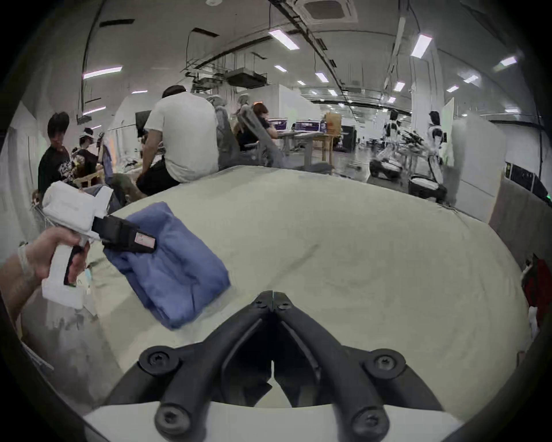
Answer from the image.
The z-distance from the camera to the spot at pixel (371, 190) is 0.76 meters.
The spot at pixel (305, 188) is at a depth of 0.75 meters.
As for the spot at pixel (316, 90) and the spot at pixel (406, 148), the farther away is the spot at pixel (316, 90).
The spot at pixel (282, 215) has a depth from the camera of 0.51 meters.
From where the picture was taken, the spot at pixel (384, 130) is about 2.59 meters away.
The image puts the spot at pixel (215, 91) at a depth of 5.65 meters.
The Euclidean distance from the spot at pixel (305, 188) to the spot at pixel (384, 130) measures 3.33 meters.
